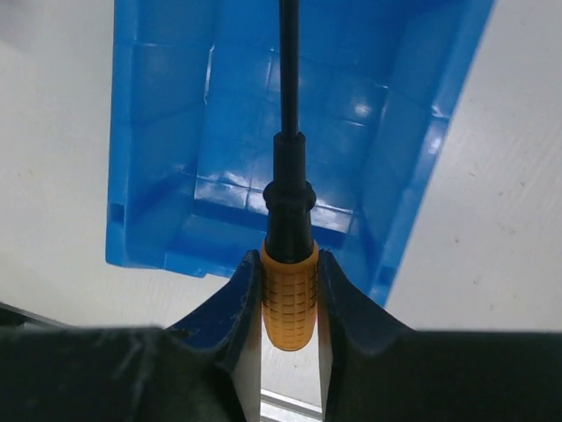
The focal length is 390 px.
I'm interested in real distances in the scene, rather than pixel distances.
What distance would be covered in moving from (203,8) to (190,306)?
246 mm

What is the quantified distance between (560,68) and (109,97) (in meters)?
0.321

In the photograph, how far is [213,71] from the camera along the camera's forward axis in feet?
0.922

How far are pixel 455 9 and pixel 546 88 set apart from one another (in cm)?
13.8

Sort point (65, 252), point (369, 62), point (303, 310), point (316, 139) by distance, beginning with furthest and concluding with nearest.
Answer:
point (65, 252)
point (316, 139)
point (369, 62)
point (303, 310)

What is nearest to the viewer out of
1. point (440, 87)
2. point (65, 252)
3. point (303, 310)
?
point (303, 310)

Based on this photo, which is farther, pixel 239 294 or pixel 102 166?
pixel 102 166

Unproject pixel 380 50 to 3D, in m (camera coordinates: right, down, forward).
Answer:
(0.068, -0.109, 0.262)

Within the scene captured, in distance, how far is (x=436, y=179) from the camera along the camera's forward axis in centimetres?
29.0

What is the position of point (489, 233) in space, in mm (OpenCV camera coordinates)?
(164, 17, 300)

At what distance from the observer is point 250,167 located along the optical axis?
0.304m

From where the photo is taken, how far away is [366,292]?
0.700 feet

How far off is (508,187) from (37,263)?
40.6cm

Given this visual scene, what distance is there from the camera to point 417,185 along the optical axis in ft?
0.609

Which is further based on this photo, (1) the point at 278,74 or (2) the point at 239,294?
(1) the point at 278,74

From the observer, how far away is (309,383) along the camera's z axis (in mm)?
379

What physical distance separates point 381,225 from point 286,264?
109 mm

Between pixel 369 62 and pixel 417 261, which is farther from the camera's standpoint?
pixel 417 261

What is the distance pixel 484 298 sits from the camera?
1.054ft

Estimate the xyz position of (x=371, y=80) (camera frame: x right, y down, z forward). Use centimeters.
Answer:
(6.3, -9.1, 27.0)

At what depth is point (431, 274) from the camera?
319mm

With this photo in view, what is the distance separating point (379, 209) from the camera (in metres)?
0.231

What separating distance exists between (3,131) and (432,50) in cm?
32.5
